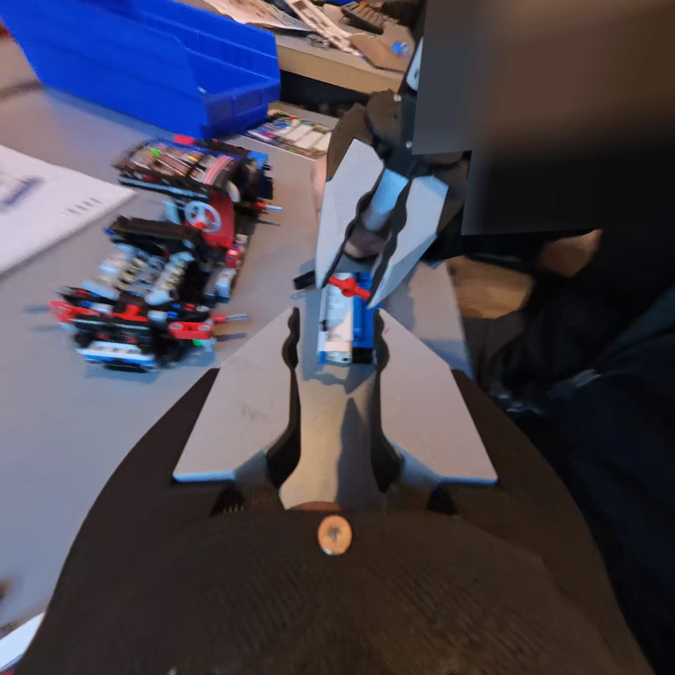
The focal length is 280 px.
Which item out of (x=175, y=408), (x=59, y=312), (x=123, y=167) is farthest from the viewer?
(x=123, y=167)

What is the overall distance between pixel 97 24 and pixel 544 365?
1.962 feet

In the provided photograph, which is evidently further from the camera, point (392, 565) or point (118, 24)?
point (118, 24)

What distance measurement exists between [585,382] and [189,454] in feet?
0.866

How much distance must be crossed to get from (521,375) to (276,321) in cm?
26.1

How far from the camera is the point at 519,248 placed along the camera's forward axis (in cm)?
39.4

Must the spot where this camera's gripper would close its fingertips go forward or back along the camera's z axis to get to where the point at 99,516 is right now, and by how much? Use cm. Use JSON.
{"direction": "back", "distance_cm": 9.6}

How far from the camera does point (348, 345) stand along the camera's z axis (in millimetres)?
204

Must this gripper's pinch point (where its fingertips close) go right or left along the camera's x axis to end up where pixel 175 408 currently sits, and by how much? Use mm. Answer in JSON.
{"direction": "left", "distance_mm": 45}

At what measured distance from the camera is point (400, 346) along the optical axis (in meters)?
0.104

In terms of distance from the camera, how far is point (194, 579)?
45 millimetres

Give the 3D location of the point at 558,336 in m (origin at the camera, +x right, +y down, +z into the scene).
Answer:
(0.200, 0.000, 0.256)

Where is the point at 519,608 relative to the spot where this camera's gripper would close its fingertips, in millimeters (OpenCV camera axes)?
(27, 55, -110)

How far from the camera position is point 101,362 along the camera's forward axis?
173mm

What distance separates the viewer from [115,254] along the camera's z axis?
0.237m

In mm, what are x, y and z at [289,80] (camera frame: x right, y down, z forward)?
(-93, -497, 548)

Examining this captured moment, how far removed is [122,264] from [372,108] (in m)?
0.192

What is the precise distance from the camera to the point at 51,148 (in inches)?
12.33

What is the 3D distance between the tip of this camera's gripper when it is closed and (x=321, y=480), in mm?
96

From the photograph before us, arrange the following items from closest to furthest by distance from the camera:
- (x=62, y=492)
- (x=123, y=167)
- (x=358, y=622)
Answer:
(x=358, y=622), (x=62, y=492), (x=123, y=167)

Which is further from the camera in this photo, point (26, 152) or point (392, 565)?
point (26, 152)

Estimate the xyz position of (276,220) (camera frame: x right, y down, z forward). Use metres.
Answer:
(-0.067, -0.127, 0.310)

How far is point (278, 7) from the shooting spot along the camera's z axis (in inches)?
24.87

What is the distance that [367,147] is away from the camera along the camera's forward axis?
179 millimetres

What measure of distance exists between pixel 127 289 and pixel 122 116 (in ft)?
1.281

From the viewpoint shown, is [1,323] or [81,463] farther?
[1,323]
